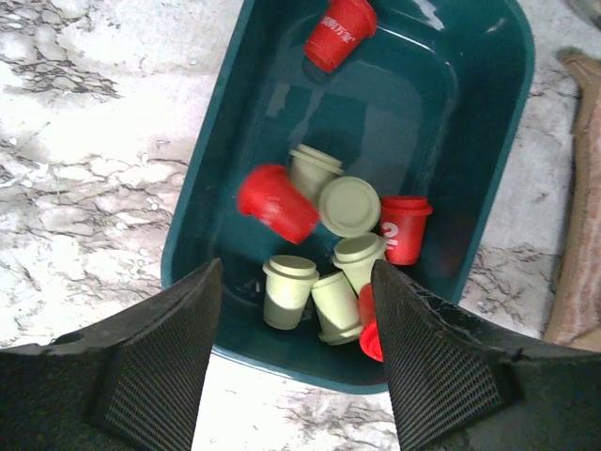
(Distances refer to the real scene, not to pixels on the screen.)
### what is distance between the point at (398, 217) and the point at (147, 341)
In the real scene, the point at (398, 217) and the point at (147, 341) are separated by 185 millimetres, point to point.

### I want to know how far the point at (220, 432) is from the camera.
From the viewpoint of this photo, the point at (220, 432) is 266 millimetres away.

### How far does the point at (147, 341) lie from the point of view of this shot?
From the viewpoint of this photo, the point at (147, 341) is 77 millimetres away.

### Which is farther from the spot the photo was taken from, the point at (579, 165) or the point at (127, 318)?
Between the point at (579, 165) and the point at (127, 318), the object deeper in the scene is the point at (579, 165).

